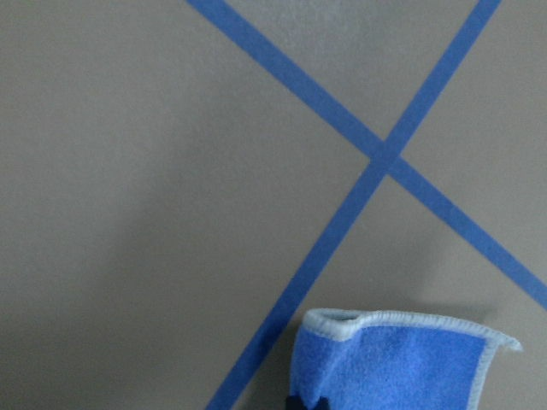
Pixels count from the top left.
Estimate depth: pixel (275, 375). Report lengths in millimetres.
171

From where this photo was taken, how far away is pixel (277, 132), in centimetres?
16.4

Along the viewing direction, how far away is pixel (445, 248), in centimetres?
19.2

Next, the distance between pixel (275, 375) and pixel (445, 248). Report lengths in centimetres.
10.0

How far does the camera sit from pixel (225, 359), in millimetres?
164

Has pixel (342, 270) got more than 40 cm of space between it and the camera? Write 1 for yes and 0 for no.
0

